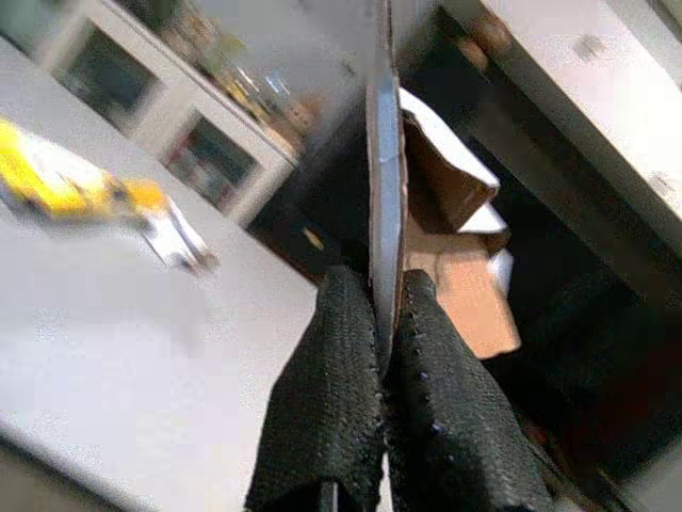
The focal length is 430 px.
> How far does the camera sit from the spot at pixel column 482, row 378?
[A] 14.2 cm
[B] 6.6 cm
B
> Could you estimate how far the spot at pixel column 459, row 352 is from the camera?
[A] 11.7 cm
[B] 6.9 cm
B
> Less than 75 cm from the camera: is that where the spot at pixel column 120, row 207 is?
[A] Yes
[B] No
A
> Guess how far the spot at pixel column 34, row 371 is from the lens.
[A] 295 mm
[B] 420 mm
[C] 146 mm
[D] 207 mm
A
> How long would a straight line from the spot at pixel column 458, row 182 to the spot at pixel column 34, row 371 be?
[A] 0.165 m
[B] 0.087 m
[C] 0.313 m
C
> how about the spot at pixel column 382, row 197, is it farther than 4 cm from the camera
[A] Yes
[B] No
A
